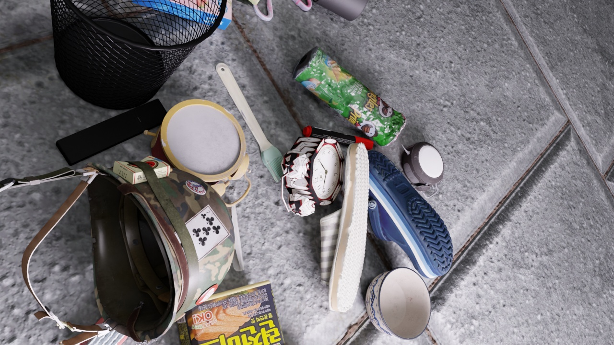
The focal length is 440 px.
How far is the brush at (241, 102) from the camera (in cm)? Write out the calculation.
Edges: (221, 62), (281, 178)
True size parallel to the image plane: about 21.4 cm
Apparent size = sqrt((281 - 221)^2 + (178 - 62)^2) = 131 px
Distance = focal length * true size / apparent size = 440 * 21.4 / 131 = 71.9 cm
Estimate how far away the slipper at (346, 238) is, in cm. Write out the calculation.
Edges: (351, 144), (342, 312)
True size parallel to the image plane: about 27.4 cm
Apparent size = sqrt((351 - 342)^2 + (312 - 144)^2) = 168 px
Distance = focal length * true size / apparent size = 440 * 27.4 / 168 = 71.8 cm
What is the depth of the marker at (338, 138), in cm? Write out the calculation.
Edges: (302, 130), (373, 145)
True size parallel to the image plane: about 13.2 cm
Apparent size = sqrt((373 - 302)^2 + (145 - 130)^2) = 73 px
Distance = focal length * true size / apparent size = 440 * 13.2 / 73 = 79.6 cm
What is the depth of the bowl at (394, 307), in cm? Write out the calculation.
Edges: (398, 267), (399, 338)
True size parallel to the image plane: about 12.0 cm
Apparent size = sqrt((399 - 398)^2 + (338 - 267)^2) = 71 px
Distance = focal length * true size / apparent size = 440 * 12.0 / 71 = 74.4 cm
